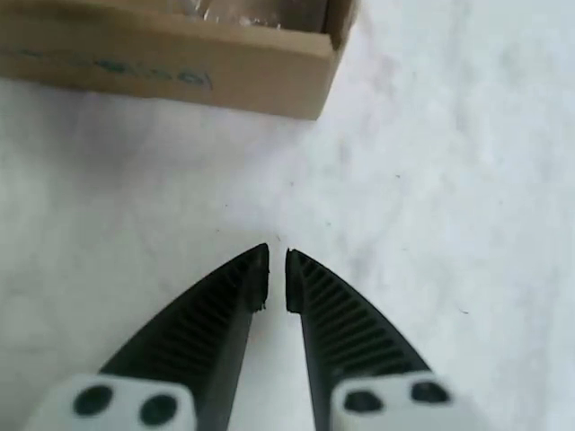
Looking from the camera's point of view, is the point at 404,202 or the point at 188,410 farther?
the point at 404,202

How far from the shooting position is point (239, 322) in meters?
0.108

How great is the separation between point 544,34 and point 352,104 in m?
0.080

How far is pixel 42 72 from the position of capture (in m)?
0.141

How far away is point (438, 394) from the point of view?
79 millimetres

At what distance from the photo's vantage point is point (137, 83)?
0.139m

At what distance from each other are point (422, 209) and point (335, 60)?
2.73 inches

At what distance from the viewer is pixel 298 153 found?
0.495 feet

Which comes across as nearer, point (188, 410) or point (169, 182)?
point (188, 410)

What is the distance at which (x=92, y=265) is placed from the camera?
14.5cm

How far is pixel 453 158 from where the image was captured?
0.499 feet

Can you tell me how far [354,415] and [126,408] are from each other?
41 mm

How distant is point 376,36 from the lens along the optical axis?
15.7 centimetres

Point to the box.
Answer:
(181, 63)

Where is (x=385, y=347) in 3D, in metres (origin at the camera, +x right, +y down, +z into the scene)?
(0.021, 0.030, 0.094)

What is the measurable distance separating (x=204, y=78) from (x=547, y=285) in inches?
5.49

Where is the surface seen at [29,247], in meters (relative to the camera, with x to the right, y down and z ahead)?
(-0.095, 0.011, 0.145)
